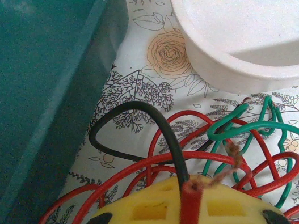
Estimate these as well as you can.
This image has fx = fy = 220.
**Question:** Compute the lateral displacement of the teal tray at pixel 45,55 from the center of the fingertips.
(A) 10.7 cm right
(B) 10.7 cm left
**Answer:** (B)

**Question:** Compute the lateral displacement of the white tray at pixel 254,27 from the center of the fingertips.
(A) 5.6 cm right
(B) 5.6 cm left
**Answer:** (A)

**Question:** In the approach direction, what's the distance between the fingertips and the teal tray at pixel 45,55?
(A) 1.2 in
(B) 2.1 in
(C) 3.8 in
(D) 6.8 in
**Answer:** (C)

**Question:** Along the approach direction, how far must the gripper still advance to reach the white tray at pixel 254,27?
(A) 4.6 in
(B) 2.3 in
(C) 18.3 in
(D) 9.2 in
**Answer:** (A)

